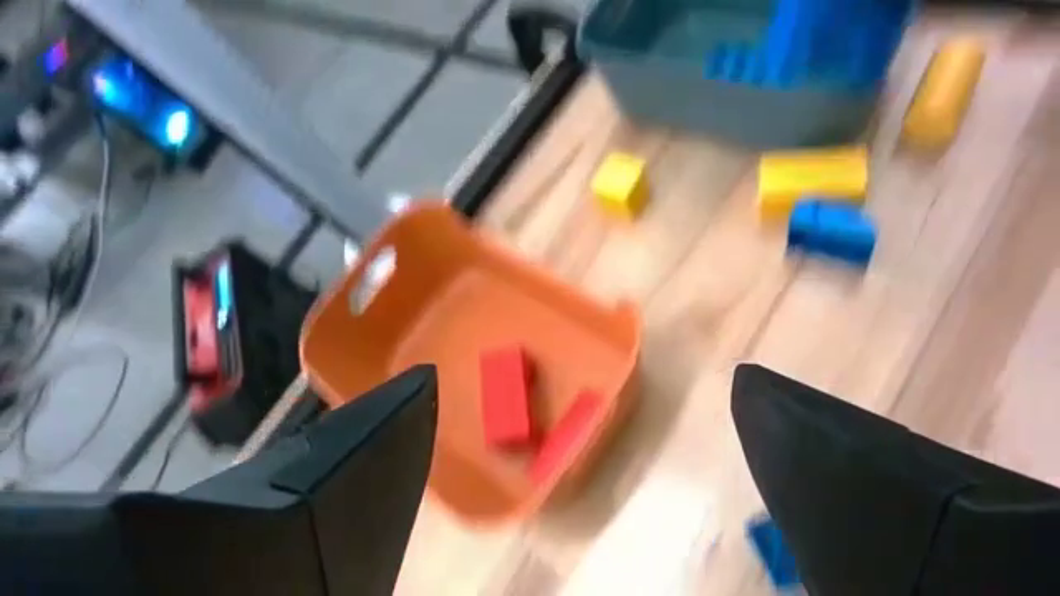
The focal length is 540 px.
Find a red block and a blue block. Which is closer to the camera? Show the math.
Red block: pixel (505, 366), depth: about 34.5 cm
Blue block: pixel (830, 225), depth: about 31.2 cm
Depths: 31.2 < 34.5
Closer: blue block
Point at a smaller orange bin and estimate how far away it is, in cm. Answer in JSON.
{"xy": [466, 300], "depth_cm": 41.6}
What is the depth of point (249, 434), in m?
1.124
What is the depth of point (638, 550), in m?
0.302
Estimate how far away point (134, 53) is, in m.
1.036
